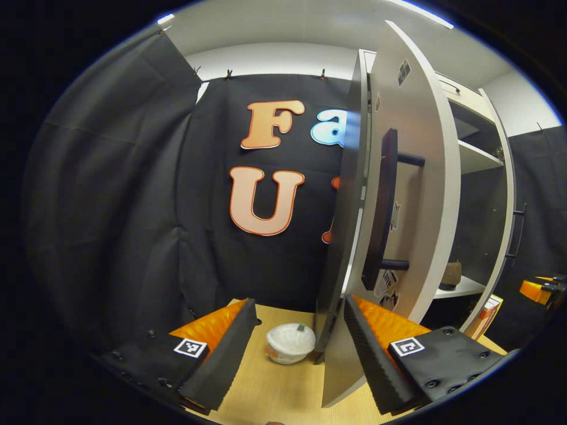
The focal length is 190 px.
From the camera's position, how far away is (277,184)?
2.644 feet

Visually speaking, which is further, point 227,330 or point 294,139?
point 294,139

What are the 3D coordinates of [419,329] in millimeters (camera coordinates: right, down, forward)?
(80, 81, 70)

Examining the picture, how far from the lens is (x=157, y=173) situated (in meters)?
0.748

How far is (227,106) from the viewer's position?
2.782 feet

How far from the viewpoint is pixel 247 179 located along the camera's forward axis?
825mm

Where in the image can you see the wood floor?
(276,390)

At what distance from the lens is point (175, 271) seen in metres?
0.825

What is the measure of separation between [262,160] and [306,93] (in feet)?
1.539

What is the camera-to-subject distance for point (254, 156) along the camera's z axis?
2.695 ft

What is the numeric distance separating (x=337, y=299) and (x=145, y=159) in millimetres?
951

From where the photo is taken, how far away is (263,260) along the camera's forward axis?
0.842 m

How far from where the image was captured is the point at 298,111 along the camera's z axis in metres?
0.777

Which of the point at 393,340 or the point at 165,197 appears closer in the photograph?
the point at 393,340

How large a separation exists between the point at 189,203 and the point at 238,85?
2.639 feet

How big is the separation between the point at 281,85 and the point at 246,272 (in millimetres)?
1119

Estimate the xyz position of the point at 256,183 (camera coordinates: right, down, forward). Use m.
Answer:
(-0.120, -0.147, 0.821)

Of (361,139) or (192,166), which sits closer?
(361,139)
